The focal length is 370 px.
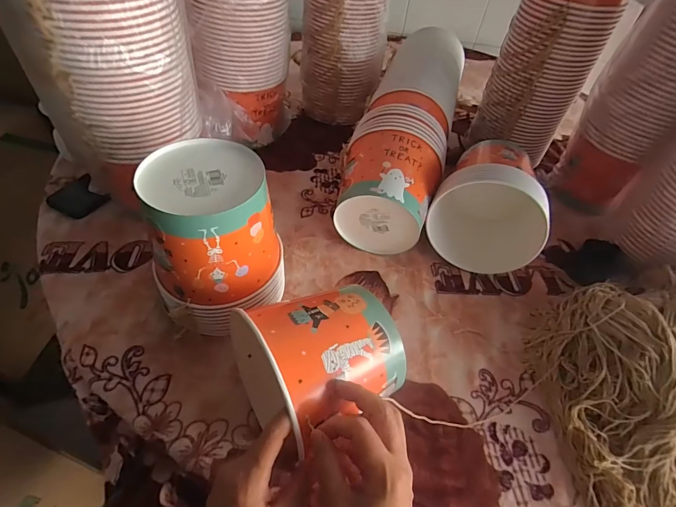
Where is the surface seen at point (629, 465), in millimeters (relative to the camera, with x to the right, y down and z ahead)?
(321, 233, 408)

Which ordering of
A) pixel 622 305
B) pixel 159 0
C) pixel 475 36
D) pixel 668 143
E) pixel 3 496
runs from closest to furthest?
pixel 159 0 < pixel 622 305 < pixel 668 143 < pixel 3 496 < pixel 475 36

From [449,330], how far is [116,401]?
0.428 metres

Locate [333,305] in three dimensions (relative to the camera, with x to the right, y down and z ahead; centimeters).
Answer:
(-0.5, 5.3, 37.5)

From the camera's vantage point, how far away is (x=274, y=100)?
2.328ft

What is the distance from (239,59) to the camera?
1.992 ft

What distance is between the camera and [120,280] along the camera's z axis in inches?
20.66

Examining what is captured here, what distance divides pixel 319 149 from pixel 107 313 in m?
0.500

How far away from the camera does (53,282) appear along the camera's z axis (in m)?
0.518

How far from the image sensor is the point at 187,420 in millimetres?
416

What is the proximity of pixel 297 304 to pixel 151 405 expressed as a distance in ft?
0.712

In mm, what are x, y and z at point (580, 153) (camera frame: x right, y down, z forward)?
(439, -182, 672)

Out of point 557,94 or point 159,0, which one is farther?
point 557,94

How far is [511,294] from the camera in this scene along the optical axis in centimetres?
57.2

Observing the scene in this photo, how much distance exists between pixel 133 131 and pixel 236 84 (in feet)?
0.767

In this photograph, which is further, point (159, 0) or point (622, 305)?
point (622, 305)

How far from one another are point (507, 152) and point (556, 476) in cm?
43.9

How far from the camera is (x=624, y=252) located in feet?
1.999

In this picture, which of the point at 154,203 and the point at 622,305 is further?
the point at 622,305

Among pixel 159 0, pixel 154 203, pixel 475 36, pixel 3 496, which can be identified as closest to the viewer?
pixel 154 203

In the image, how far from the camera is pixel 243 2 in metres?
0.543

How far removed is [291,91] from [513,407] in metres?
0.835

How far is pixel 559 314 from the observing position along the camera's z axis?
52.5cm
